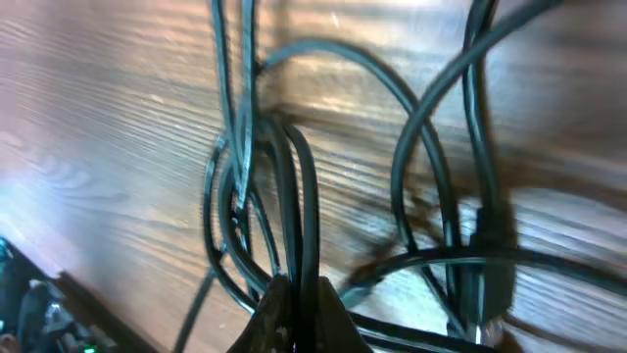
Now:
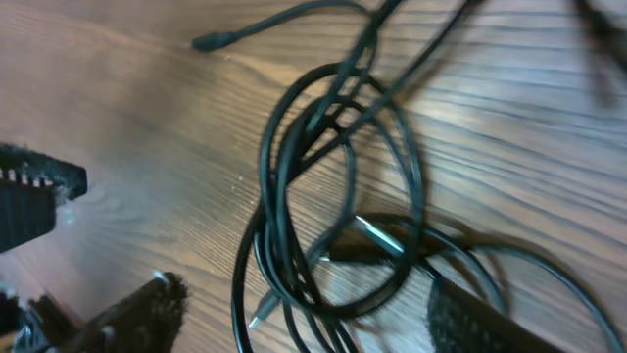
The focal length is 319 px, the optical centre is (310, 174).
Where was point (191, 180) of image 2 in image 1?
[118, 121]
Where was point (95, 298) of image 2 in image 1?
[96, 268]
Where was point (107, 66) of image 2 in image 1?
out of view
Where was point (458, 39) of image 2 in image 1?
out of view
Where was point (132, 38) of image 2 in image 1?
out of view
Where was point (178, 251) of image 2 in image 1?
[138, 207]
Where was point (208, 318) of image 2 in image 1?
[188, 274]
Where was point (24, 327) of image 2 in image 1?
[53, 303]
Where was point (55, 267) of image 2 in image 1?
[58, 244]
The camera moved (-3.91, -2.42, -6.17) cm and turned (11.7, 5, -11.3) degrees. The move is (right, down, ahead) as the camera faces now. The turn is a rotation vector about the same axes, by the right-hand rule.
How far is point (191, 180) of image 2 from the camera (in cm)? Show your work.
Match in image 1: (118, 121)
Lens distortion: small
Corrected for the turn = (118, 121) rotated by (-11.7, -5, 11.3) degrees = (92, 145)
Disparity in x = 92 - 191 = -99 px
Pixels from centre = 92 - 310 = -218 px
Depth = (focal length * move right - pixels from centre * move ahead) / disparity = (319 * (-3.91) - (-218) * (-6.17)) / (-99) = (-1247.29 - 1345.06) / (-99) = -2592.35 / (-99) = 26.2 cm
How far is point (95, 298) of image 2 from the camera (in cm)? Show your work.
Match in image 1: (96, 268)
Lens distortion: small
Corrected for the turn = (96, 268) rotated by (-11.7, -5, 11.3) degrees = (11, 298)
Disparity in x = 11 - 95 = -84 px
Pixels from centre = 11 - 310 = -299 px
Depth = (focal length * move right - pixels from centre * move ahead) / disparity = (319 * (-3.91) - (-299) * (-6.17)) / (-84) = (-1247.29 - 1844.83) / (-84) = -3092.12 / (-84) = 36.8 cm
